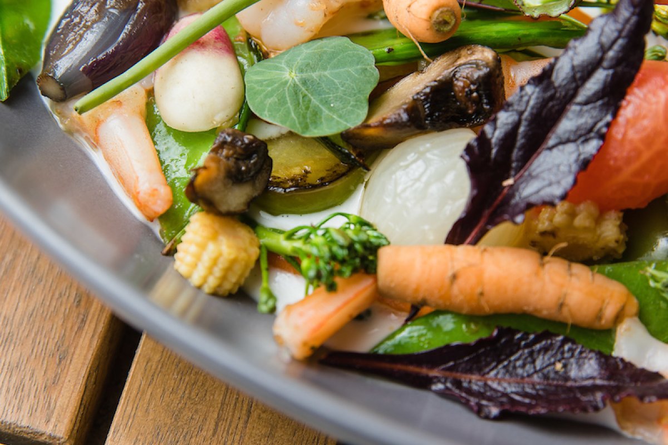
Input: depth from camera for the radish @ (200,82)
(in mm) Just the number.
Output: 240
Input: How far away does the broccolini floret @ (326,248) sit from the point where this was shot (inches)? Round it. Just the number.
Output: 8
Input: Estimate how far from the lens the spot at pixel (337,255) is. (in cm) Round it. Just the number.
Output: 21
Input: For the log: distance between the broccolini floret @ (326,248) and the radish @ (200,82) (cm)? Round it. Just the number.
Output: 6
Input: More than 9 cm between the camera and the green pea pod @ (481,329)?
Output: Yes.
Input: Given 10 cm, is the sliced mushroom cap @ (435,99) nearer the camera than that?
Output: No.
